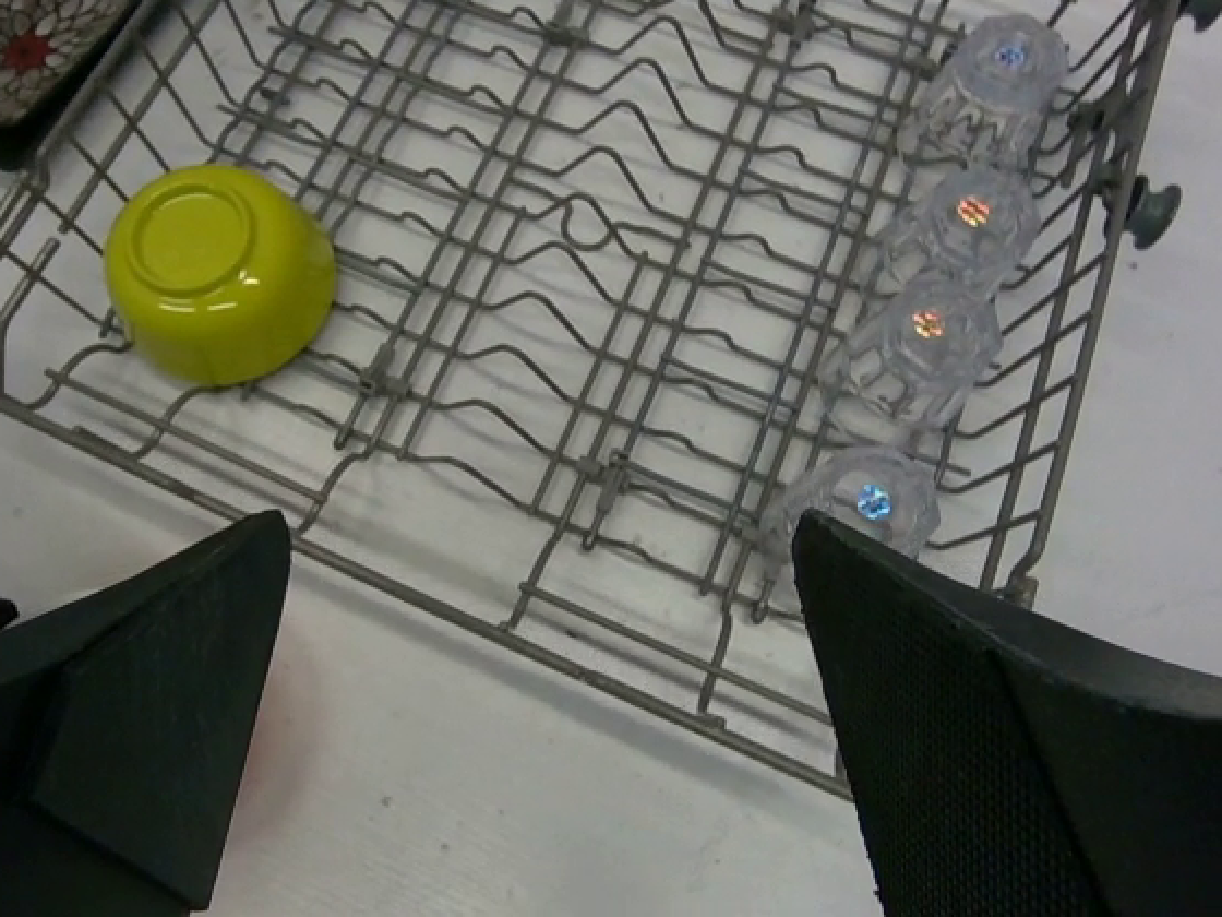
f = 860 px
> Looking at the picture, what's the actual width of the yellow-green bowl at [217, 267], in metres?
0.103m.
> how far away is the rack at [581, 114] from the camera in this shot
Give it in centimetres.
47.9cm.
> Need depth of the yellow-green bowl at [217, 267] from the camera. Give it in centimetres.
38.9cm.
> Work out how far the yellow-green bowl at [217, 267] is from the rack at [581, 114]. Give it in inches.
8.5in.
